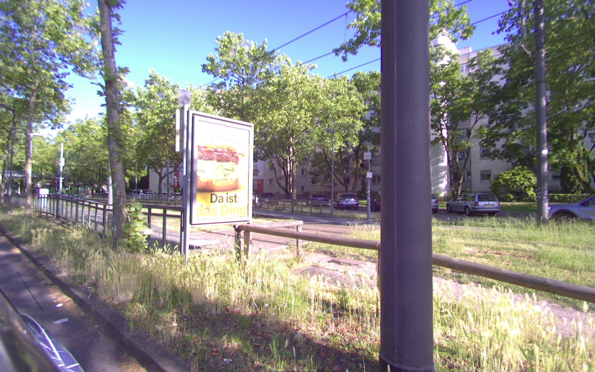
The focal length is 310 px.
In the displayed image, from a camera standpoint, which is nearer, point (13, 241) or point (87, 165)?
point (13, 241)

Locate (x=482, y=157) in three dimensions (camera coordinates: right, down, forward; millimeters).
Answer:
(25745, -3576, 41961)

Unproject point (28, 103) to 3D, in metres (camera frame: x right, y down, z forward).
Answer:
(-14.75, -4.42, 17.26)

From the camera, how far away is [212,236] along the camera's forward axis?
969 cm

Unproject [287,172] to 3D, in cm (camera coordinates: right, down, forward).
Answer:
(-86, -184, 4548)

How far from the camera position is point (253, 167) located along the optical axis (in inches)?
251

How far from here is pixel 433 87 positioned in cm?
193

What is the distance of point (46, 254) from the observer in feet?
21.7

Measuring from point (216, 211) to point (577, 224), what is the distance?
1184 centimetres

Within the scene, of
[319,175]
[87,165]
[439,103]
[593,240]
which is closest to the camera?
[439,103]

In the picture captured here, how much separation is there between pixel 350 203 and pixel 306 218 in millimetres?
10497

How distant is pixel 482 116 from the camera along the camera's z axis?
105 feet

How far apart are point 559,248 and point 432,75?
265 inches

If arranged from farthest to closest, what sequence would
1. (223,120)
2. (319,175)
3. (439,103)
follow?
(319,175) → (223,120) → (439,103)

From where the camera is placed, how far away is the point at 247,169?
6211 millimetres

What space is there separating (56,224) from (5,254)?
405 cm

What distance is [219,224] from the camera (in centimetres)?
575

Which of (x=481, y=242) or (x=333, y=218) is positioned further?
(x=333, y=218)

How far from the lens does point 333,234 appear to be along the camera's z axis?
10323mm

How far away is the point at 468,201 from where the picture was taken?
1995cm

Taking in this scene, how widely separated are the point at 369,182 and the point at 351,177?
4.48m

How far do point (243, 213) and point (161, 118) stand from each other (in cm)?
2806
